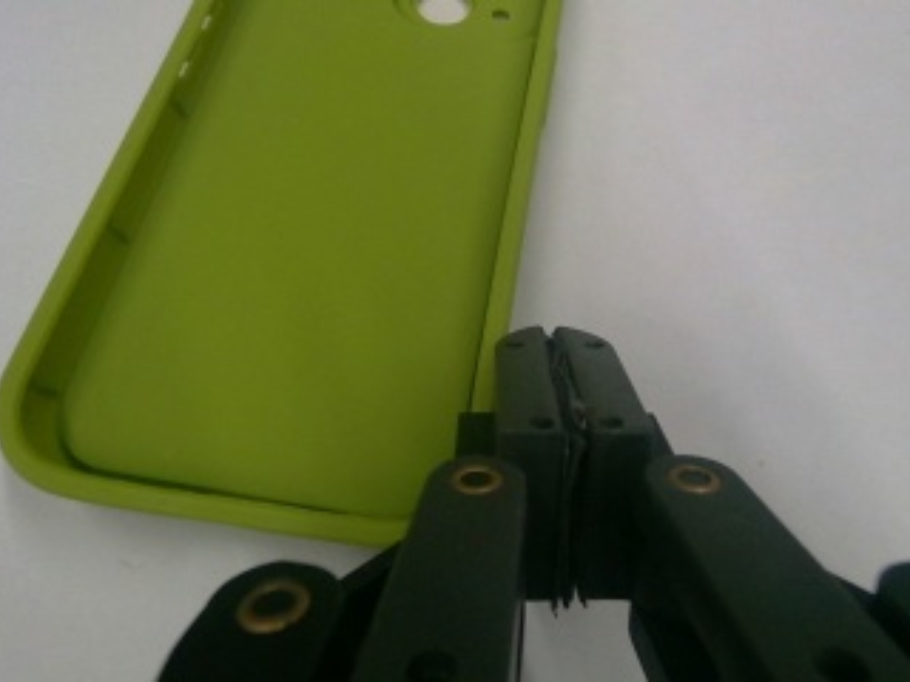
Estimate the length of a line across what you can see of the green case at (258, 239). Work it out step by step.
True span ≈ 7.9 cm
Edge pixels: (89, 209), (514, 285)
Apparent span = sqrt((514 - 89)^2 + (285 - 209)^2) = 432 px
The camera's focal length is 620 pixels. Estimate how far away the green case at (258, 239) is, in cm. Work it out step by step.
Depth = focal length * true span / apparent span = 620 * 7.9 / 432 = 11.3 cm
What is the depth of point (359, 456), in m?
0.100
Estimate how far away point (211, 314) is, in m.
0.109
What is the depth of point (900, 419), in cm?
11.9
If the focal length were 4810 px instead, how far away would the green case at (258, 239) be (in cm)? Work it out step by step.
Depth = focal length * true span / apparent span = 4810 * 7.9 / 432 = 88.0 cm
